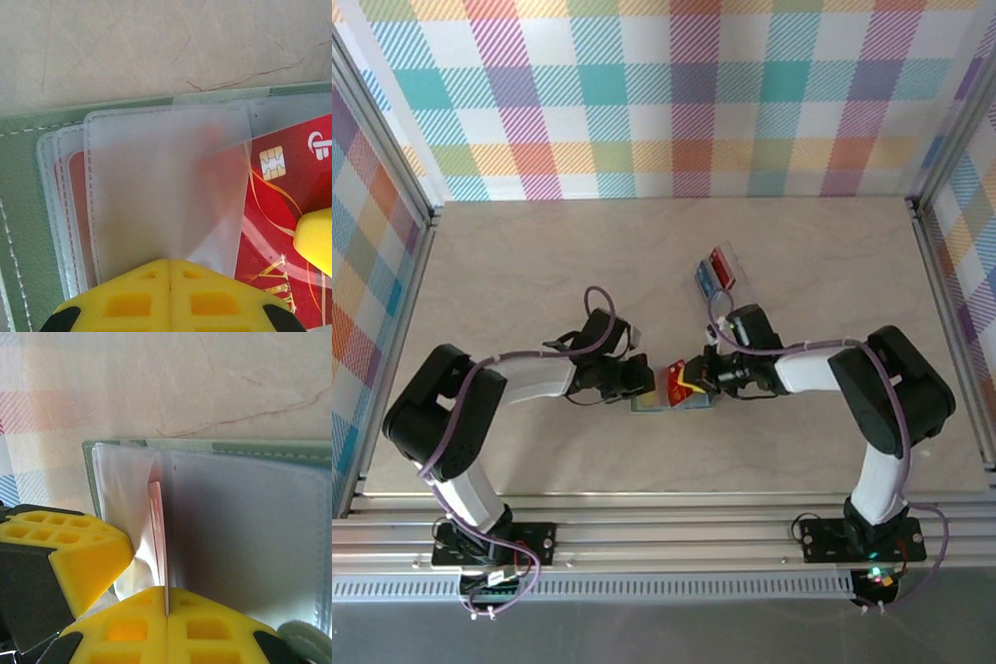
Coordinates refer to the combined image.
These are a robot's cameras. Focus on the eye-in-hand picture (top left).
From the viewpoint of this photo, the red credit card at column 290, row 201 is 10 cm away.
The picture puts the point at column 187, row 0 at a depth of 9 cm.
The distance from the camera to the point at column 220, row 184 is 10 cm.
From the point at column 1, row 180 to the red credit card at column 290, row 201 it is 9 cm.
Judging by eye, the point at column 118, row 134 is 8 cm from the camera.
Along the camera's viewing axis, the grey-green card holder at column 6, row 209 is 7 cm out.
